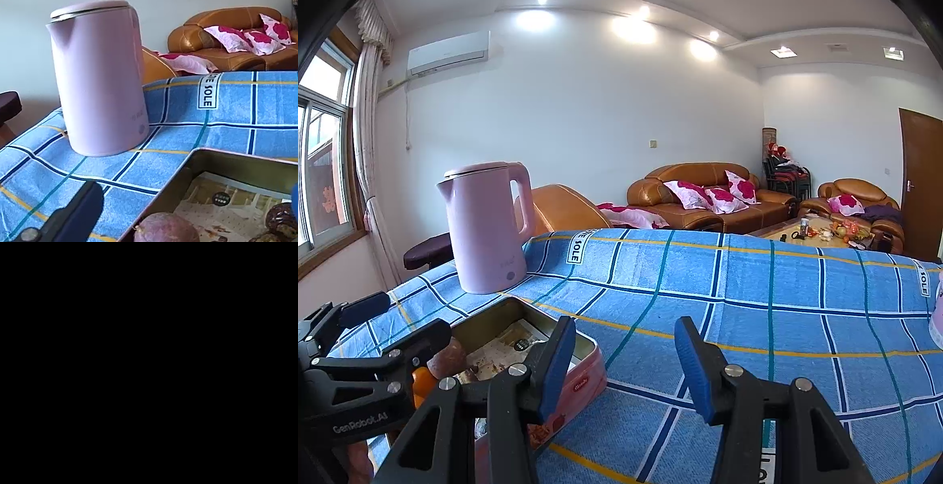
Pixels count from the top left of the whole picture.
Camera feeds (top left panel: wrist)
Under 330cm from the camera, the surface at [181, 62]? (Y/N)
Y
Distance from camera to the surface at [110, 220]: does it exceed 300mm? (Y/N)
N
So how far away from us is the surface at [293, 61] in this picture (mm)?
2152mm from the camera.
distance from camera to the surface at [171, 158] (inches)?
About 12.6in from the camera.
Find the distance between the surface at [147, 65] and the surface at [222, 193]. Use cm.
I get 91.9cm.
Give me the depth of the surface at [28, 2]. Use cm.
169.9cm from the camera.
